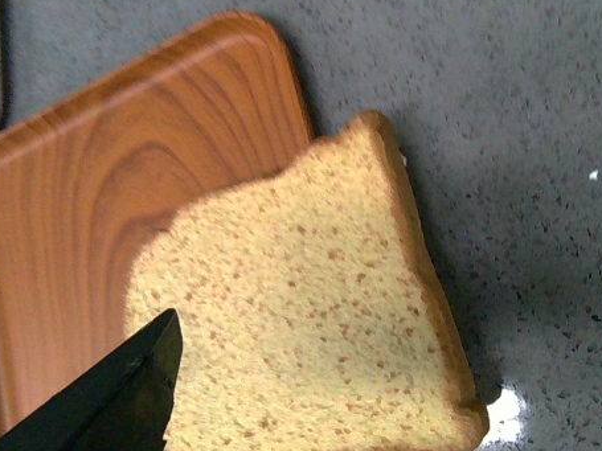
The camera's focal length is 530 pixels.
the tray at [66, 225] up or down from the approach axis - down
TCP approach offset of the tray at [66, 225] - 15.3 cm
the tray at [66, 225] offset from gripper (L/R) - left by 15.1 cm
